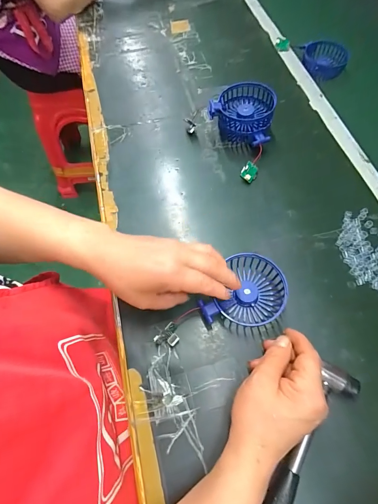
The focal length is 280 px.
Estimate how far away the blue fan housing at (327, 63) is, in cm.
58.3
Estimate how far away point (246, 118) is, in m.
0.44
